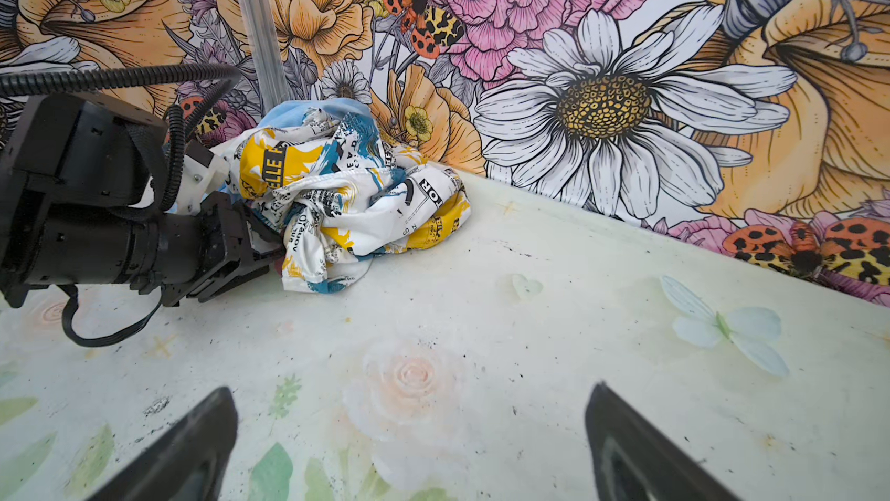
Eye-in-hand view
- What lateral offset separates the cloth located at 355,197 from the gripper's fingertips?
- 5.1 cm left.
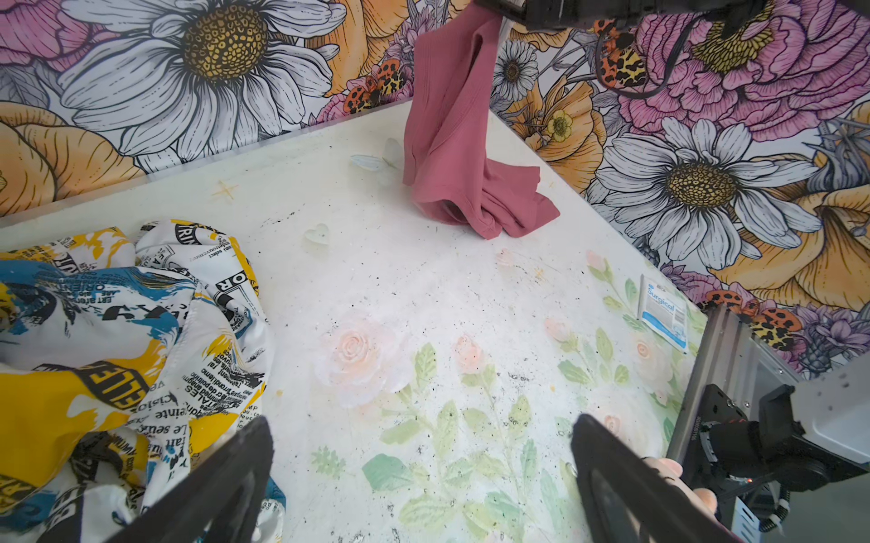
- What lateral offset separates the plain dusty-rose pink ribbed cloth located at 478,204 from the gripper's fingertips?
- 8.1 cm right.
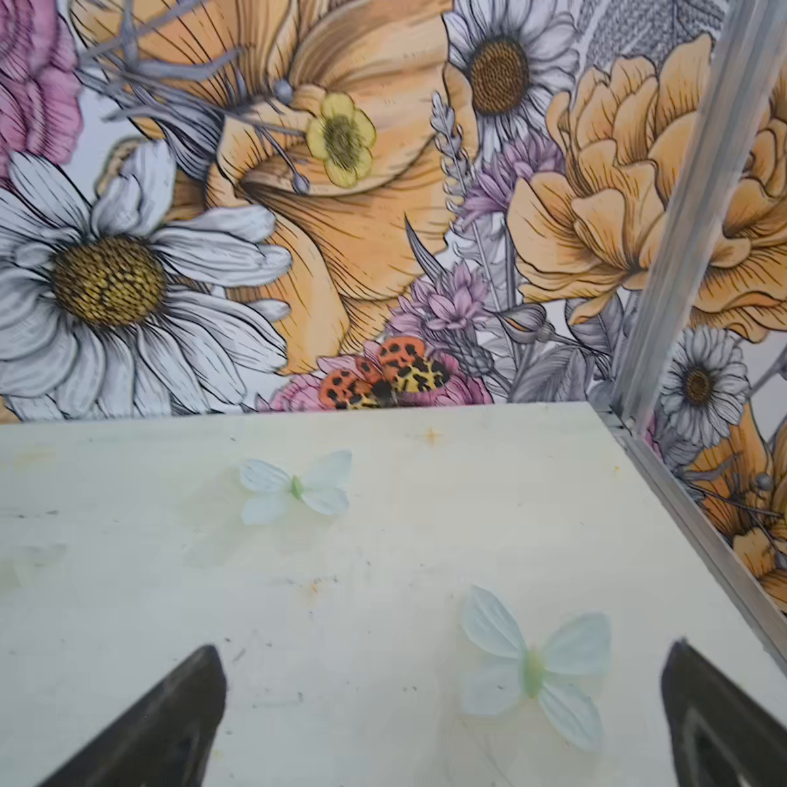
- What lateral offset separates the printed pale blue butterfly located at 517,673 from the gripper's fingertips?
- 5.1 cm right.
